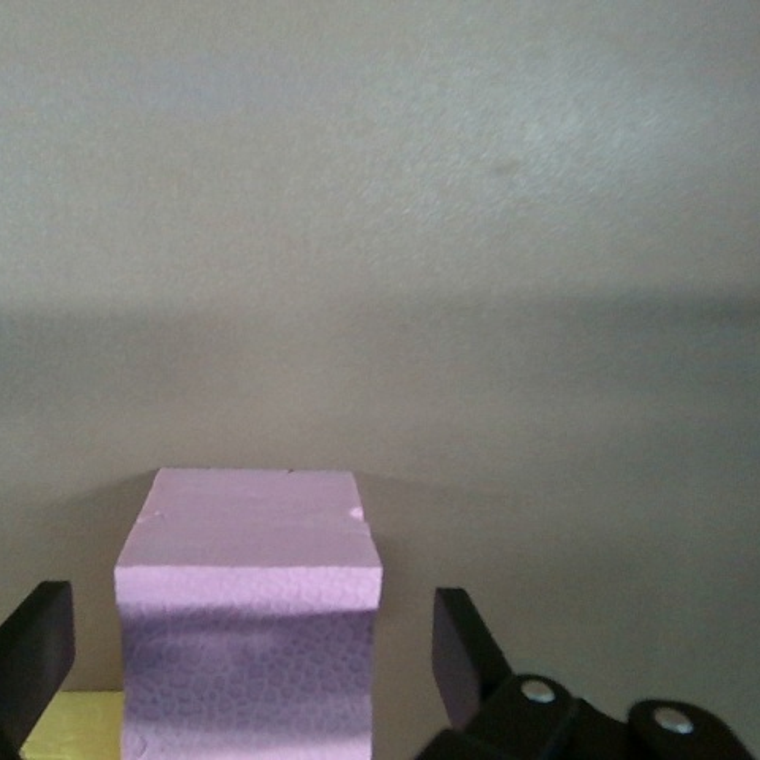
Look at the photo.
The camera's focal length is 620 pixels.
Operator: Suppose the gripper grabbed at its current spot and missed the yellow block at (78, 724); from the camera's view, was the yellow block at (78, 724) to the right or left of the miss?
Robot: left
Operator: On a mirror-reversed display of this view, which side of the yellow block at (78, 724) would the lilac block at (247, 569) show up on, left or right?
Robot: left
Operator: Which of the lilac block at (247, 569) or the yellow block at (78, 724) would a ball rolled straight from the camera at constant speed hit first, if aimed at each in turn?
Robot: the lilac block
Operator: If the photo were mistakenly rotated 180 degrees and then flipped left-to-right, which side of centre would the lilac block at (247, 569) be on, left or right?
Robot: left
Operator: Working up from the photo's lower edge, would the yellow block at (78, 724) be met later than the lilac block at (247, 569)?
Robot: no
